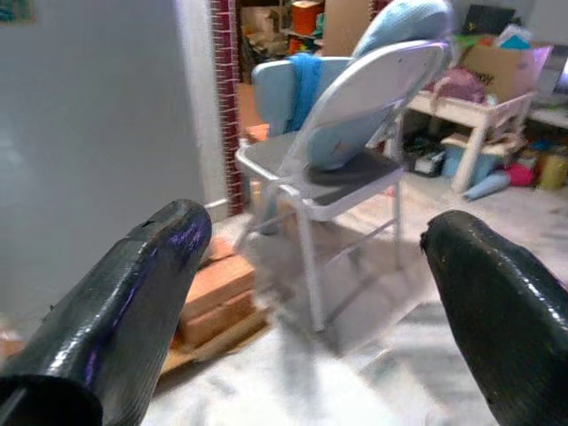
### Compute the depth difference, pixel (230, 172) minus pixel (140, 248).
1325mm

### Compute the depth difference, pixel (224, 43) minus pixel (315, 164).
187mm

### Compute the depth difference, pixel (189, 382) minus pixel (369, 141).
-148mm

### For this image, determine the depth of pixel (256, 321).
1020mm

